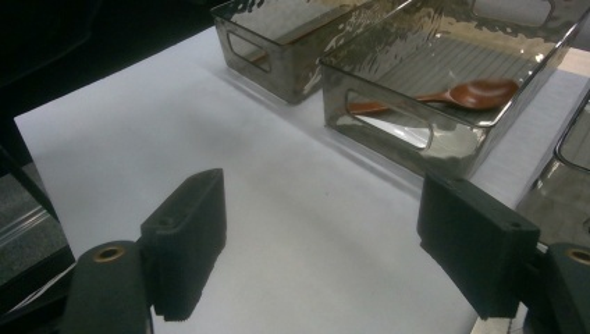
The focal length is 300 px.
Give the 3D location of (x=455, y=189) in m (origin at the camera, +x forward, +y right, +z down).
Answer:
(0.083, 0.045, 0.006)

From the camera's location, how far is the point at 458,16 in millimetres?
400

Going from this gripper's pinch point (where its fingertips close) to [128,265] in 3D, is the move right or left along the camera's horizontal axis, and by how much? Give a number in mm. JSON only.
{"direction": "left", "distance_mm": 42}

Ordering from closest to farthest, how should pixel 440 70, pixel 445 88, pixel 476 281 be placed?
pixel 476 281 < pixel 445 88 < pixel 440 70

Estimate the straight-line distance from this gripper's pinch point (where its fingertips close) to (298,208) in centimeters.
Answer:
15.6

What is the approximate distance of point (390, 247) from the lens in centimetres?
23.2

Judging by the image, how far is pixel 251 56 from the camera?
37.7cm

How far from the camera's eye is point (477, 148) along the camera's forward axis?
0.215m

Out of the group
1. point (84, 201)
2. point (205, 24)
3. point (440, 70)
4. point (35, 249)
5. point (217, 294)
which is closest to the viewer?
point (217, 294)

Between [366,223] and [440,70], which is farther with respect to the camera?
[440,70]

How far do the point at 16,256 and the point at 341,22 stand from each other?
131.2 cm

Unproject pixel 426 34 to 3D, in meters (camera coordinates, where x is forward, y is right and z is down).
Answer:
(0.402, 0.176, -0.178)

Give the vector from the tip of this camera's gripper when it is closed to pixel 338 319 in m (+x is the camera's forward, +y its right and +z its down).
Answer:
(0.091, 0.021, 0.096)

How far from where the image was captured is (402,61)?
38.8 cm

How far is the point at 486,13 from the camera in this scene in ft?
1.242

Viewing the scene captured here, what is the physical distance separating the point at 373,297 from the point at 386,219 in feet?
0.211

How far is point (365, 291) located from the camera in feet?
0.698

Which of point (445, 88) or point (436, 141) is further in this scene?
point (445, 88)

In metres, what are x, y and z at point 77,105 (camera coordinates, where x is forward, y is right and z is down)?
(0.415, -0.301, -0.086)

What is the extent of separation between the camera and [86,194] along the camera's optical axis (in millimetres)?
306

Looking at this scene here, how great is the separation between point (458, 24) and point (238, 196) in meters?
0.372

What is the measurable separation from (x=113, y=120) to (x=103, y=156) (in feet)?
0.212

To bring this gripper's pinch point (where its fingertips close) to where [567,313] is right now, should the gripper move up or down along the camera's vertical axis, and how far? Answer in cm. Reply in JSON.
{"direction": "down", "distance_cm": 1.9}

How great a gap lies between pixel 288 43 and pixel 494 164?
8.83 inches

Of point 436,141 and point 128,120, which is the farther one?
point 128,120

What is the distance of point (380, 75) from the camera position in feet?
1.203

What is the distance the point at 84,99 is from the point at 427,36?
0.482 meters
